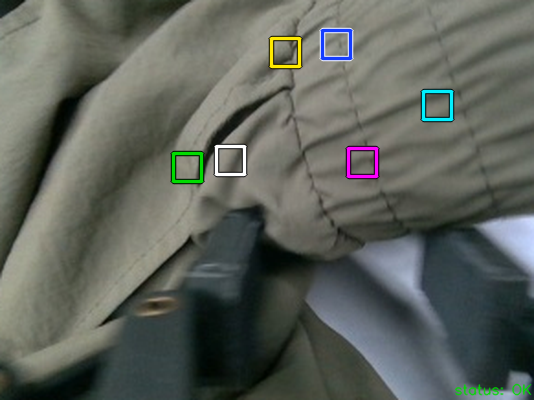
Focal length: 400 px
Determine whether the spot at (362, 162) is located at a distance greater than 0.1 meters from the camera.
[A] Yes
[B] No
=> B
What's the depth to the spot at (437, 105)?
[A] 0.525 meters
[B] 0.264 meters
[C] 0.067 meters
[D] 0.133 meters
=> C
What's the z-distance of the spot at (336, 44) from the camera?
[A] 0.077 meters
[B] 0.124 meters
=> A
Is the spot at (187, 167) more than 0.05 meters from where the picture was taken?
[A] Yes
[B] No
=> A
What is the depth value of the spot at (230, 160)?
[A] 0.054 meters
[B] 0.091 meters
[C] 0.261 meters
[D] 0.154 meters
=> B
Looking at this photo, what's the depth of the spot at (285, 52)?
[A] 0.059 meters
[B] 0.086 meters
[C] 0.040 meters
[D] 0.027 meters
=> B
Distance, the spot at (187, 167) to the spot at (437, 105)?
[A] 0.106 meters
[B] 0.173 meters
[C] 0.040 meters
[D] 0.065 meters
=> D
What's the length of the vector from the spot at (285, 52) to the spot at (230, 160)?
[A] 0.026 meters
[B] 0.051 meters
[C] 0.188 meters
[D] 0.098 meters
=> A
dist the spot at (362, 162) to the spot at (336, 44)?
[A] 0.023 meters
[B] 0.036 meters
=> A
